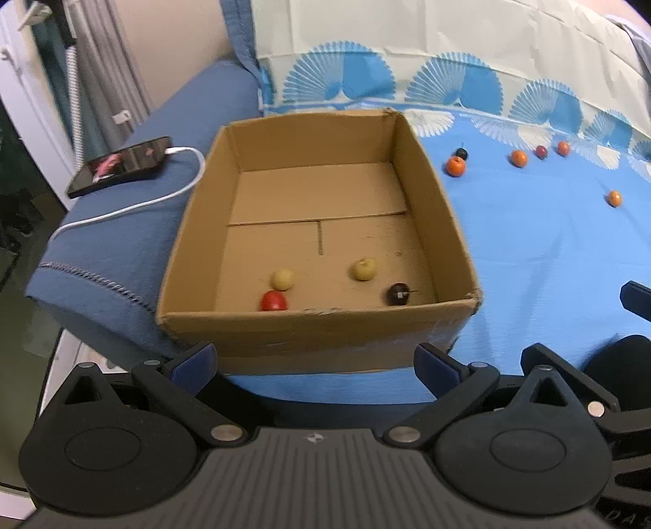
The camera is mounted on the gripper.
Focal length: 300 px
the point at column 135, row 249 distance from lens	274 millimeters
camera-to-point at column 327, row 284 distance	368 millimeters
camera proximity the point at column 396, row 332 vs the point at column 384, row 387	the point at column 396, row 332
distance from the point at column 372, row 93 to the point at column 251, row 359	652 millimeters
